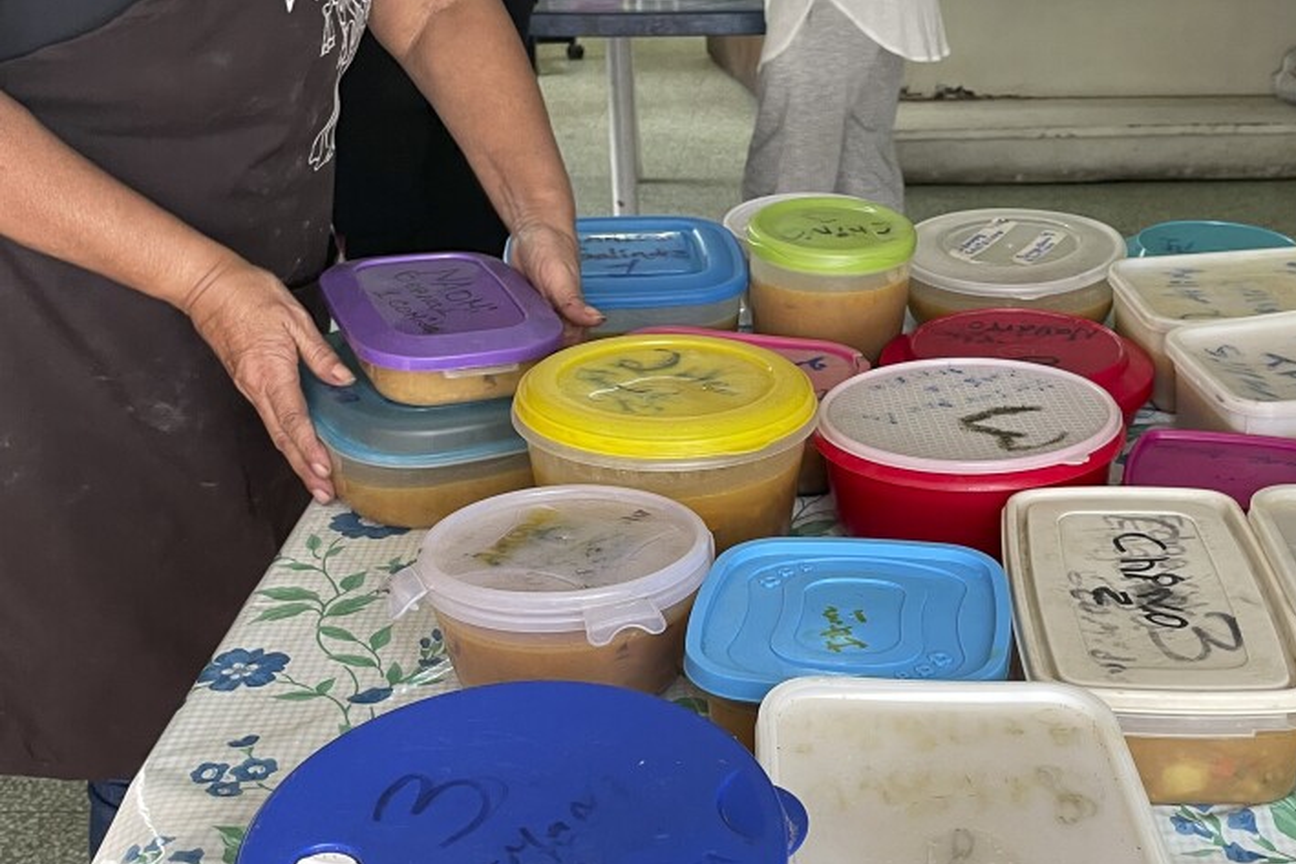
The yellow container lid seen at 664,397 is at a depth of 4.7 ft.
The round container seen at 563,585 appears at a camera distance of 4.2 ft.
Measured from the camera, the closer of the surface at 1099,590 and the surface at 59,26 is the surface at 1099,590.
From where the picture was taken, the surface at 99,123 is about 5.1 ft away.
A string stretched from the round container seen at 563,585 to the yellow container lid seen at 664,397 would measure 0.7 ft.
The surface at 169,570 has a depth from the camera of 5.7 ft.
